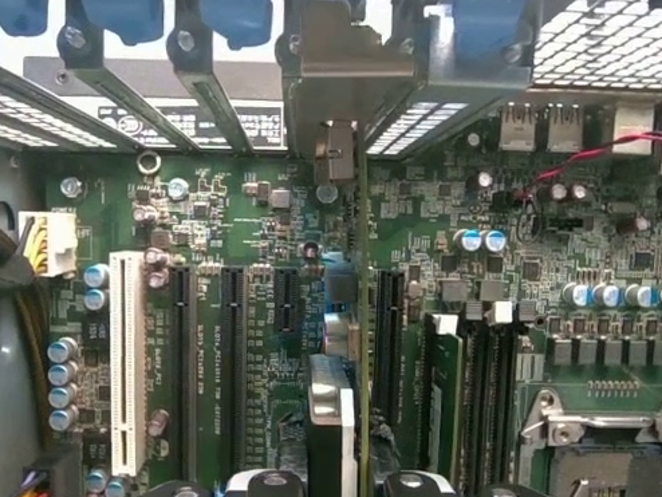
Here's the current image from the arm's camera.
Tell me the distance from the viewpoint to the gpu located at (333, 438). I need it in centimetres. Close to 12.0 cm.
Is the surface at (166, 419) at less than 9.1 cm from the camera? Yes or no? No
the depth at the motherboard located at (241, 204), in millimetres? Around 208 mm.
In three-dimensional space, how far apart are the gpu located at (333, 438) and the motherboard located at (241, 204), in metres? Roughly 0.113 m in a straight line.
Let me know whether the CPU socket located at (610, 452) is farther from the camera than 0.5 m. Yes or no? No
